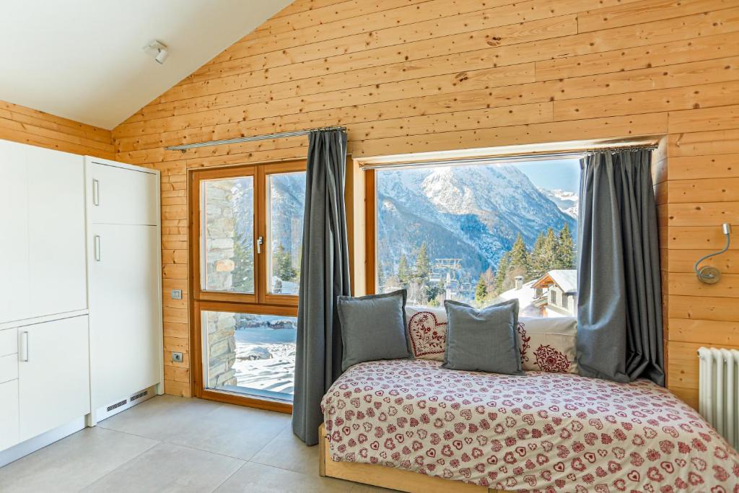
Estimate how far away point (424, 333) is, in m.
2.70
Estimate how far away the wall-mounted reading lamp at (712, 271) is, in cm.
214.1
